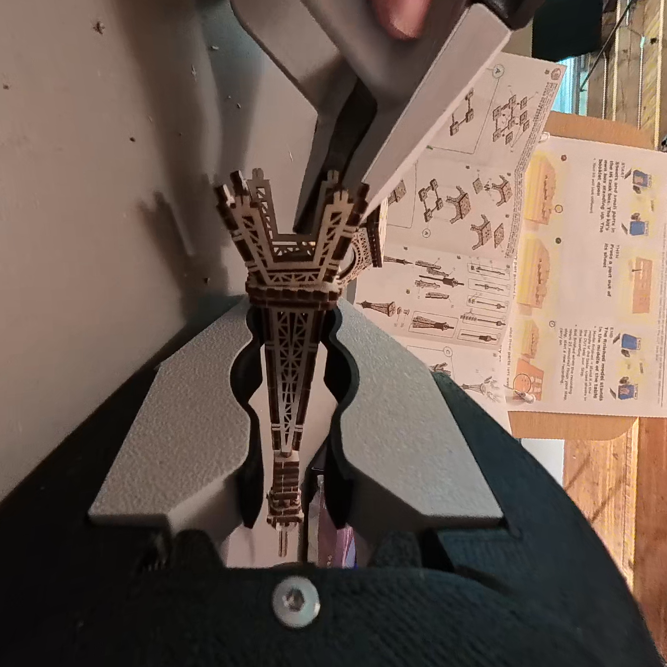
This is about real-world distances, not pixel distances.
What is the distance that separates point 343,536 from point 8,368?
26.4cm

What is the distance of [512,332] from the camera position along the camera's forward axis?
0.43 meters

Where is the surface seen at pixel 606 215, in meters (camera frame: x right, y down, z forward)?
(0.286, -0.127, 0.454)

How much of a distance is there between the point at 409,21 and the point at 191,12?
6.0 centimetres

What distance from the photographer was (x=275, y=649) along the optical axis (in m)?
0.05

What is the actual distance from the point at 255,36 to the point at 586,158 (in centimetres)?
45.1

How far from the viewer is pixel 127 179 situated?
0.09m

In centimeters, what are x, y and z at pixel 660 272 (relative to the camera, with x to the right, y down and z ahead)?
(35.4, -6.8, 47.6)

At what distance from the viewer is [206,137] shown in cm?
11.6

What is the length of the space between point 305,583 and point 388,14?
111mm

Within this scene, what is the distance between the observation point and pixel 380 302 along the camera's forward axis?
34.9 cm

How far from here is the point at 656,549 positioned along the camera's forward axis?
4.93 meters

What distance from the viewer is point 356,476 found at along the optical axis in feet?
0.23

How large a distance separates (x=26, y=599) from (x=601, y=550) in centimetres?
8.1

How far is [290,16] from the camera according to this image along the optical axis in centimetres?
11.4

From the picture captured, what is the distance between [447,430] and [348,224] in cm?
5.5

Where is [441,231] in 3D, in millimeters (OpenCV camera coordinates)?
(97, -95, 378)

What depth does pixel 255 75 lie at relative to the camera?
0.15 meters
